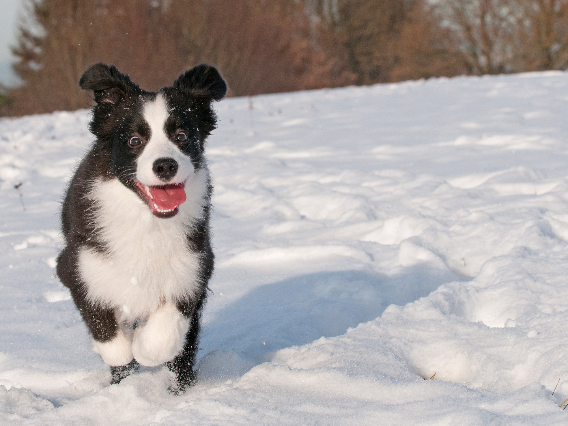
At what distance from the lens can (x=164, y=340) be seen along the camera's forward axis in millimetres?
2482

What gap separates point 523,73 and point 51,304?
1707cm

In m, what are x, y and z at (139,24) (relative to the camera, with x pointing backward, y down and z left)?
(-25.87, -8.95, 6.87)

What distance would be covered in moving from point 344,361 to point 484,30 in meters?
29.0

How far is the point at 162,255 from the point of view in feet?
8.42

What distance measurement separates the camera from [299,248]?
14.3 ft

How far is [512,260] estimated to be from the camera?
3511 mm

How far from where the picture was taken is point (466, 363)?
2.55 meters

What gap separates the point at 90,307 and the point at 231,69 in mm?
26111

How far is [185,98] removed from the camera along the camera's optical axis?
2878 mm

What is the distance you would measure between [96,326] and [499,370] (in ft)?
6.17

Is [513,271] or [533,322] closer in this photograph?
[533,322]

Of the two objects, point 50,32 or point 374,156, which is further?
point 50,32

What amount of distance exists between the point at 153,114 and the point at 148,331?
3.34ft

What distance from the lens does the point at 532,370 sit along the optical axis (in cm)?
234

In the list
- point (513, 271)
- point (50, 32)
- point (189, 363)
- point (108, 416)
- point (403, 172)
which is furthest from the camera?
point (50, 32)

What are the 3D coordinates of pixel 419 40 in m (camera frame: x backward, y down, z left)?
(-29.94, -9.58, -7.52)

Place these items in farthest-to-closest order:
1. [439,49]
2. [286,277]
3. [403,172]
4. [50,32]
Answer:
1. [439,49]
2. [50,32]
3. [403,172]
4. [286,277]

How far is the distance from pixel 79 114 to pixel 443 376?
47.6ft

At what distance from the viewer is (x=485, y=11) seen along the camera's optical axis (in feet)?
89.1

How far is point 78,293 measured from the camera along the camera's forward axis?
8.68 feet

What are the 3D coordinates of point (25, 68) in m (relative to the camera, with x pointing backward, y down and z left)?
(-31.41, -8.34, 14.84)

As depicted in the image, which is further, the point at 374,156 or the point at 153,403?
the point at 374,156
